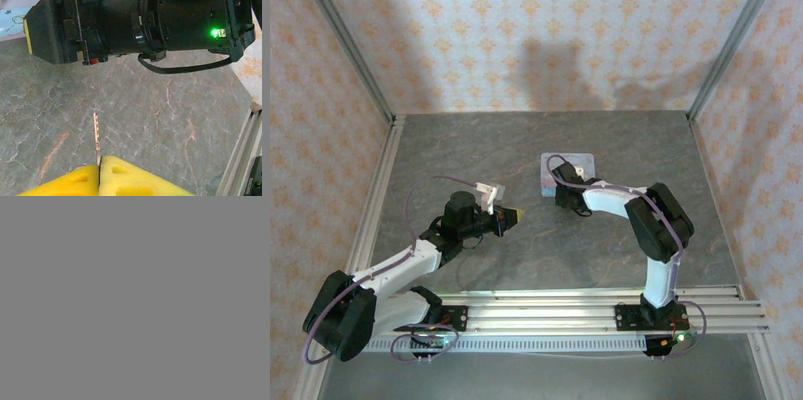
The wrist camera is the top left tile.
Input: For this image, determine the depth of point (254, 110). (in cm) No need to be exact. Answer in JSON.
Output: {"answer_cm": 68}
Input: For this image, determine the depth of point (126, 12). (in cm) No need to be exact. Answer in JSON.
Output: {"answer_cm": 20}
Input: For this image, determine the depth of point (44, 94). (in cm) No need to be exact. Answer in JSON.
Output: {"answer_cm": 27}
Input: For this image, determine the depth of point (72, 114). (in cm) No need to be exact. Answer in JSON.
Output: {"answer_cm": 28}
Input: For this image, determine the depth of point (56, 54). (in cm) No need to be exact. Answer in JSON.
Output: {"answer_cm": 22}
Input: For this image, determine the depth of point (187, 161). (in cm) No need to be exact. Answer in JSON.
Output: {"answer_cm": 39}
